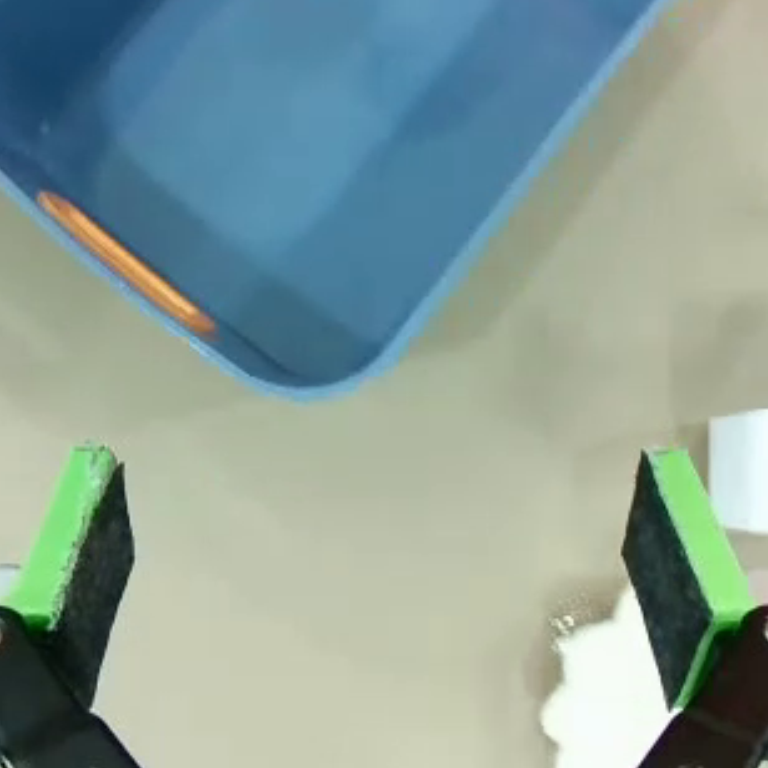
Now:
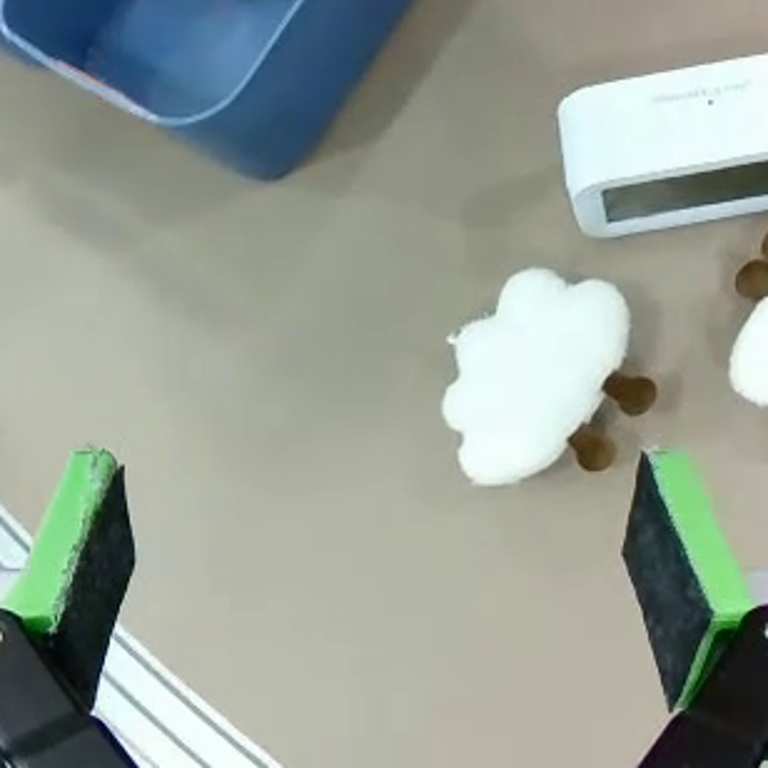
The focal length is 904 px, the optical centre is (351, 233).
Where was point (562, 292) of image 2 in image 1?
hidden
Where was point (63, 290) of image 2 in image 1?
[5, 473]
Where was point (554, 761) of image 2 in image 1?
out of view
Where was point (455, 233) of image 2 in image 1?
[561, 490]
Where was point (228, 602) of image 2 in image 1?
out of view
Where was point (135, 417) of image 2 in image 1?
[125, 663]
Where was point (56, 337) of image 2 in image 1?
out of view
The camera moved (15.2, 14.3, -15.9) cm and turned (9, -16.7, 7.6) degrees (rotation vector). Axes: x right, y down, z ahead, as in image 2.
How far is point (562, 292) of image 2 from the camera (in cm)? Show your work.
Match in image 1: hidden, so can't triangulate
Depth by eye ≈ 40.3 cm
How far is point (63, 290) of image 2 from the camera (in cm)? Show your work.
Match in image 1: (5, 473)
Lens distortion: too large to triangulate
Depth by eye ≈ 53.5 cm
